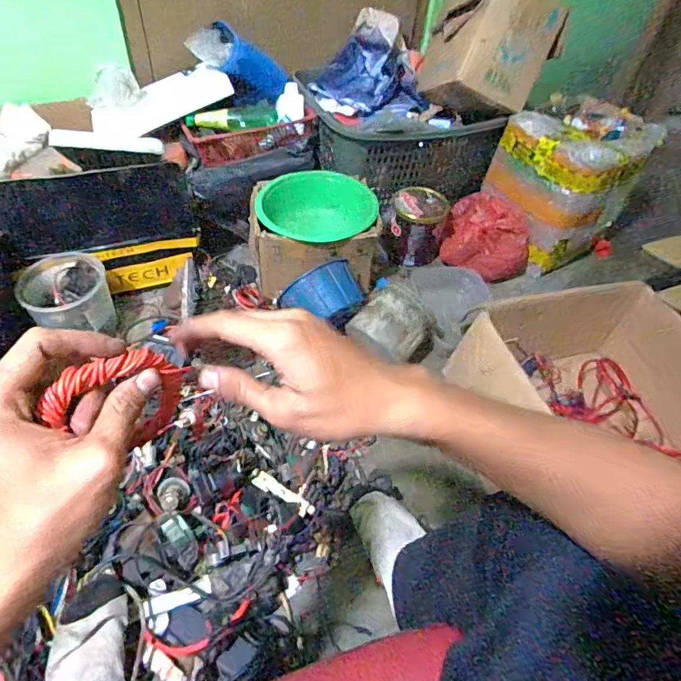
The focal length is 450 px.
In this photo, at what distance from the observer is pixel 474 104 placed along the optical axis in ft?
3.676

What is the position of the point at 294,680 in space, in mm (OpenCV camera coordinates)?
(-51, 345, 511)

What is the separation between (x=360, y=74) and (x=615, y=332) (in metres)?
0.928

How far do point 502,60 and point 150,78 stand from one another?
874 mm

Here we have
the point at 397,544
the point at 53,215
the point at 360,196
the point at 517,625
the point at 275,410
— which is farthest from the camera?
the point at 360,196

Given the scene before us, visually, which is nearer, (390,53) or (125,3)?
(125,3)

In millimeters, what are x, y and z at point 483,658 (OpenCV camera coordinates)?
(118, 266, 435)

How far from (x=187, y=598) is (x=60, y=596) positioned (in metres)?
0.170

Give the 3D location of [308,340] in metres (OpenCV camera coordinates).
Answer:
(-0.019, -0.001, 0.268)

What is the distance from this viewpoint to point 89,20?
1104mm

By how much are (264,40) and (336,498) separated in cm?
116.4

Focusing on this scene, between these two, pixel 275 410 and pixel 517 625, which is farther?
pixel 517 625

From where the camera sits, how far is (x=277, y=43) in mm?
1168

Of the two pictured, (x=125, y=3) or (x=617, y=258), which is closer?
(x=125, y=3)

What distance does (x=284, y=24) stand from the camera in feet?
3.763

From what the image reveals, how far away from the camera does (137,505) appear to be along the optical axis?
735 millimetres

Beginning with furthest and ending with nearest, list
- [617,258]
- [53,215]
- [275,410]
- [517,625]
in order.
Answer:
1. [617,258]
2. [53,215]
3. [517,625]
4. [275,410]

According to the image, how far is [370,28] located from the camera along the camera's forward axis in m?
1.172

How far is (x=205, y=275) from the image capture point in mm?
1056

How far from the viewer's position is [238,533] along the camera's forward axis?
748mm

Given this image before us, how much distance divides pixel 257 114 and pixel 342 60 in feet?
1.181

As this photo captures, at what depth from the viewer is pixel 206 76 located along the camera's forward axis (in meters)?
1.002

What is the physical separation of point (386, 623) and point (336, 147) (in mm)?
964
